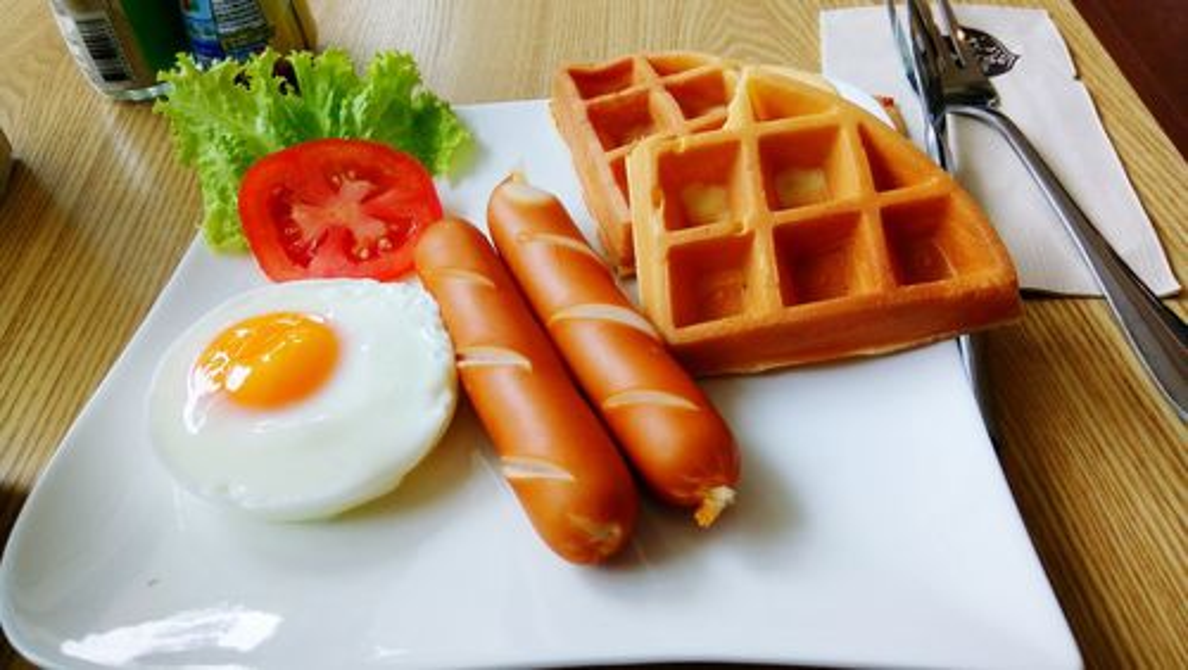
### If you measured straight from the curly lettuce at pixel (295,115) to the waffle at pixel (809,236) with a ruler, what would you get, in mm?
about 181 millimetres

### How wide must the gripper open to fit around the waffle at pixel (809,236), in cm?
about 8.1 centimetres

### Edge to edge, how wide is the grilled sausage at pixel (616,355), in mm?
about 24 millimetres

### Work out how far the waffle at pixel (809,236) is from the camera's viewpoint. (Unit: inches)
about 14.0 inches

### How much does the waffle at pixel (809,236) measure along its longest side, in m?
about 0.114 metres

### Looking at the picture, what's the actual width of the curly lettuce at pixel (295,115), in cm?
about 9.4 centimetres

